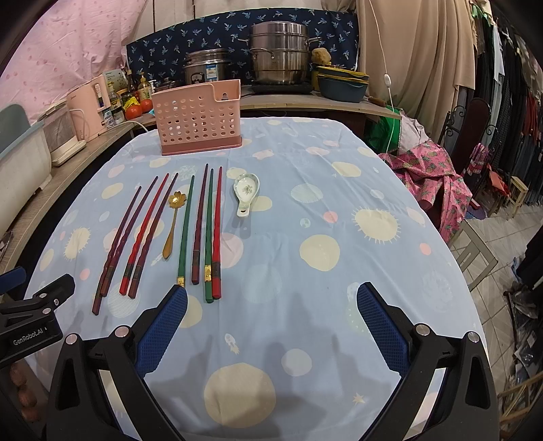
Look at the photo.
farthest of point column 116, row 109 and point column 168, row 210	point column 116, row 109
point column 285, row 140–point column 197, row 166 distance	20.1 centimeters
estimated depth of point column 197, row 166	35.7 centimeters
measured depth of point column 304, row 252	22.3 centimeters
